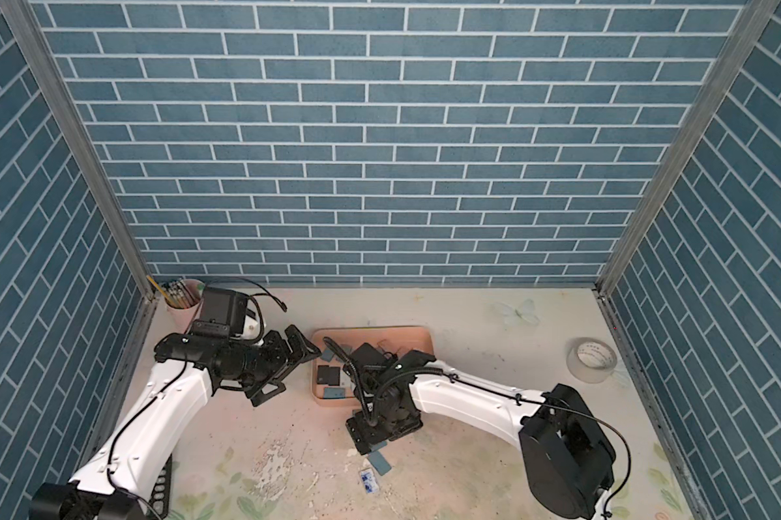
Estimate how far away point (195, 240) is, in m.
1.17
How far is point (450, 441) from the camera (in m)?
0.96
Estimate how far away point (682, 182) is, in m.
0.99
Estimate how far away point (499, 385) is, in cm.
60.2
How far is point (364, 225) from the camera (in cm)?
112.7
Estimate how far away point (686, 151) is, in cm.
96.4
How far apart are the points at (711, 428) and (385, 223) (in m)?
0.77
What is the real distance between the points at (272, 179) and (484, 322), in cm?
59.3
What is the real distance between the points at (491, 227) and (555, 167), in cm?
18.5
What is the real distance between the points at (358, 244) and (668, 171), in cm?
67.9
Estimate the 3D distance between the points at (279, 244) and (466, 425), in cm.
72.3
